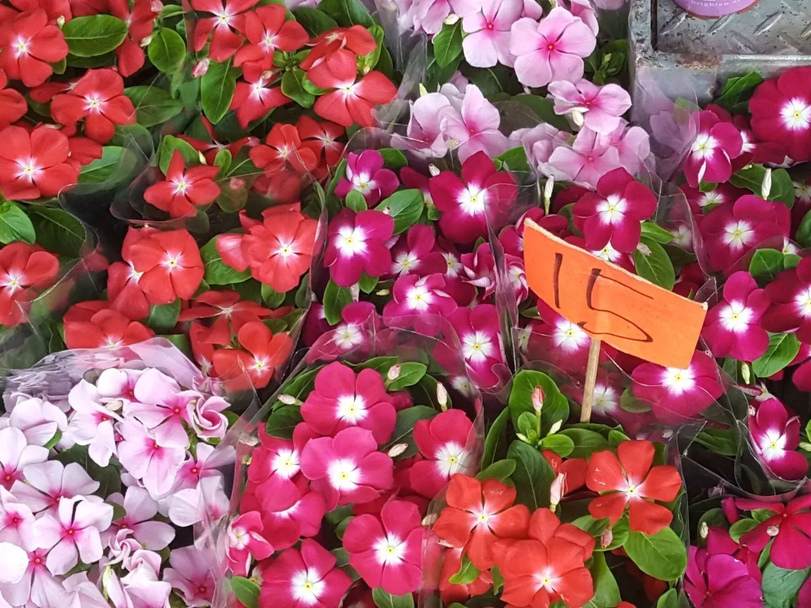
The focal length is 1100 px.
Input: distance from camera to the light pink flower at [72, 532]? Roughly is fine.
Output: Approximately 52 centimetres.
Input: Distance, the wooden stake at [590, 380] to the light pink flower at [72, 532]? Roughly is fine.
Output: Somewhere around 25 centimetres.
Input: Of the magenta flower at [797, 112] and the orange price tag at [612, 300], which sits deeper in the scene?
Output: Farther: the magenta flower
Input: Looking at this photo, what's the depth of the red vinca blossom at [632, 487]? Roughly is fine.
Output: It's 47 centimetres away.
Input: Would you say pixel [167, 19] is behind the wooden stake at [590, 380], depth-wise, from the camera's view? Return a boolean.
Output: true
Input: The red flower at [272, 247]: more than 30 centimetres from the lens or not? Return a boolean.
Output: true
